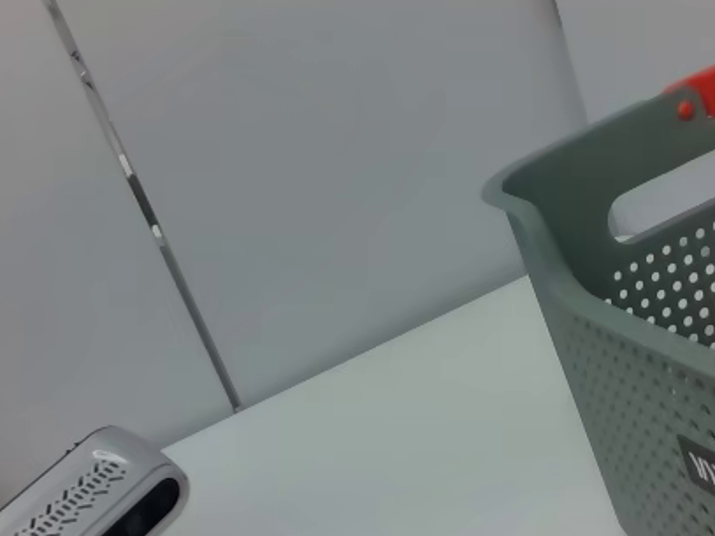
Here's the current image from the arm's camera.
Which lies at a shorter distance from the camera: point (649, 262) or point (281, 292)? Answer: Point (649, 262).
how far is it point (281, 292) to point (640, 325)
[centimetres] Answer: 51.2 cm.
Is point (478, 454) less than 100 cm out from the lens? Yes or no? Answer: Yes.
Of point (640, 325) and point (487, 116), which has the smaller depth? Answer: Point (640, 325).
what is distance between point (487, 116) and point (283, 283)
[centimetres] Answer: 21.6 cm.
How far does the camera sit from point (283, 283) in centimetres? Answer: 86.8 cm.
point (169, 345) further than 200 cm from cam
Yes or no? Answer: No.
